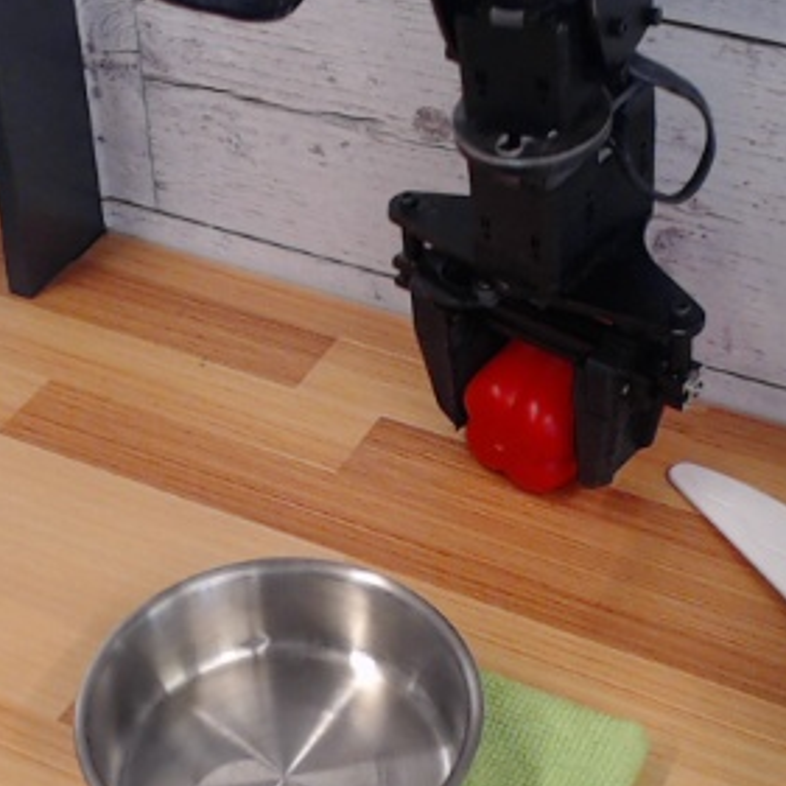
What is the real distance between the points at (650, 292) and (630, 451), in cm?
6.0
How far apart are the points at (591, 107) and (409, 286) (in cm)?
8.1
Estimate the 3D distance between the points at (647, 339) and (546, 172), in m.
0.06
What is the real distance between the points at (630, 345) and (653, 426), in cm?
4.4
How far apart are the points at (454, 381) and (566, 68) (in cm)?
12.0
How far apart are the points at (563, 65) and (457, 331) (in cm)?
10.5
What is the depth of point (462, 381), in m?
0.51
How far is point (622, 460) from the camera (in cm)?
47.7
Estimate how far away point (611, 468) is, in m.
0.48
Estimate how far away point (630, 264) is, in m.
0.46
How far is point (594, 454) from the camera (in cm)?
48.0
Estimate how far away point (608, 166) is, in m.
0.44
